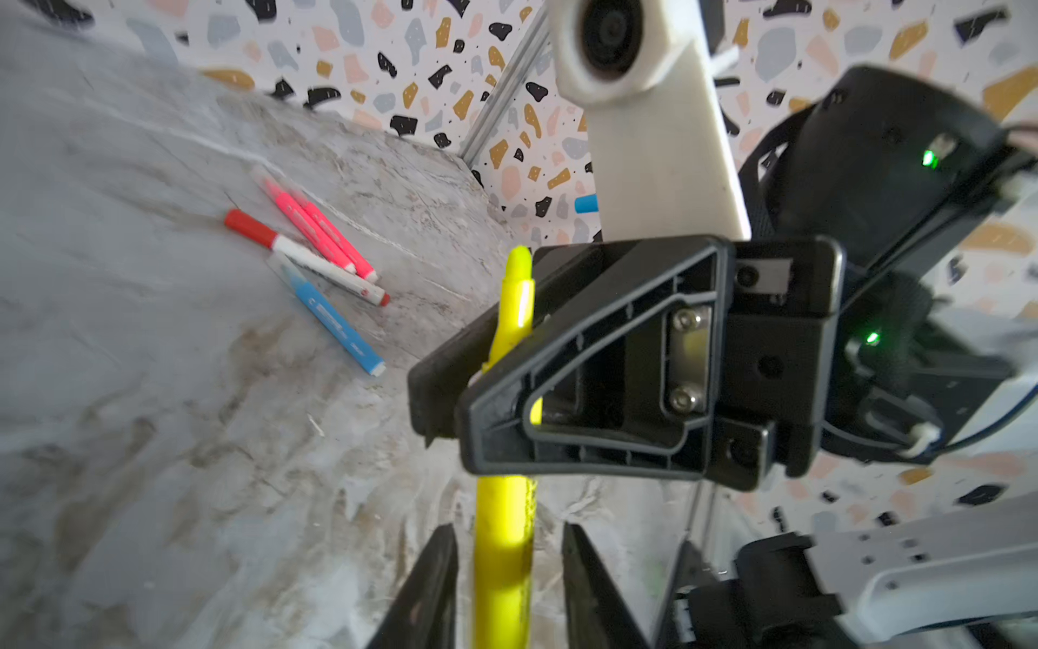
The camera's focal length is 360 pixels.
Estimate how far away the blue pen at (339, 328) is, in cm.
30.4
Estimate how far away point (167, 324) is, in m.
0.243
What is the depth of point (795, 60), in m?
0.495
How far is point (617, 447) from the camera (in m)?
0.098
